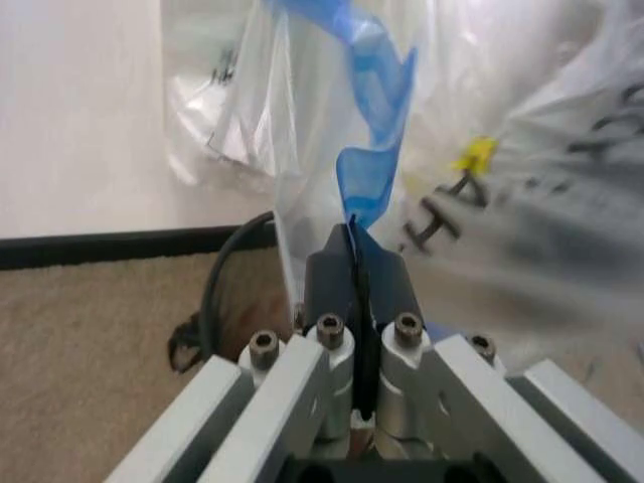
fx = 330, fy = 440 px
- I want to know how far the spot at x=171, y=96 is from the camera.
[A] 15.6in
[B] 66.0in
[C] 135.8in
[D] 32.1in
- A
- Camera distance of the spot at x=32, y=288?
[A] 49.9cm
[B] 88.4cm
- A
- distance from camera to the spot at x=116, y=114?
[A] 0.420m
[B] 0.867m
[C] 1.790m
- A
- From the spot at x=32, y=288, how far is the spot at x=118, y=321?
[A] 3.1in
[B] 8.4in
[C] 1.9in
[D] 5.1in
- D
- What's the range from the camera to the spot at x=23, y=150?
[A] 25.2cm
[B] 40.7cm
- B
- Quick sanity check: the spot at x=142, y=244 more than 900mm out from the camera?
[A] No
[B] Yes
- A
